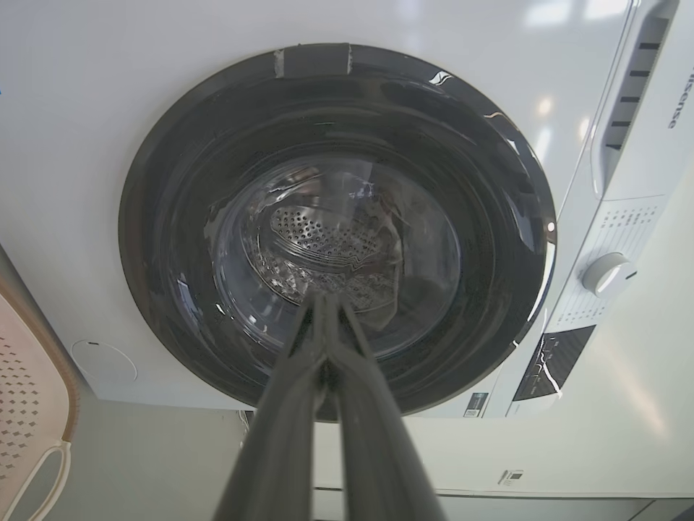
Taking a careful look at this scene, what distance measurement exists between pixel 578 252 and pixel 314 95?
0.35 m

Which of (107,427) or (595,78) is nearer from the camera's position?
(595,78)

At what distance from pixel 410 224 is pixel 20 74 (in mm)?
428

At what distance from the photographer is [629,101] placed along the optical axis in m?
0.32

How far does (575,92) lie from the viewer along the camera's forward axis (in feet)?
1.01

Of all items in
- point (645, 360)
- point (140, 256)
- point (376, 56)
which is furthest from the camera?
point (645, 360)

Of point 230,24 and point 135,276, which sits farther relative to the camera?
point 135,276

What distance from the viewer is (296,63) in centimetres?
27.4

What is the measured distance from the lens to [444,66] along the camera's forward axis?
0.30 metres

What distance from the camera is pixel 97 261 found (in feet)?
1.42

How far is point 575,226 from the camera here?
400mm

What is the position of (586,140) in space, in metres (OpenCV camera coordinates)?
(0.227, -0.115, 0.338)

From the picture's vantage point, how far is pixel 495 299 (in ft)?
1.35

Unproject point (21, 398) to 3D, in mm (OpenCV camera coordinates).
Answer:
(-412, 175, 412)

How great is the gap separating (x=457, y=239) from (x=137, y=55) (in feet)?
1.19

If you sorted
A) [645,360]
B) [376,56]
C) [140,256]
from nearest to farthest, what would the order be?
1. [376,56]
2. [140,256]
3. [645,360]

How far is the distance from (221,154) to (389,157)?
0.17 metres

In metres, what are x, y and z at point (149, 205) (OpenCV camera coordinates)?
(-0.210, -0.058, 0.358)

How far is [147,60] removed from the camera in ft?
0.99

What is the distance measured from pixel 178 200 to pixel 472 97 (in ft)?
0.99

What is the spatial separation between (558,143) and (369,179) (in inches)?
7.14

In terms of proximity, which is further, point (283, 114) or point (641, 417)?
point (641, 417)

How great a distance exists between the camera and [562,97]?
0.31m
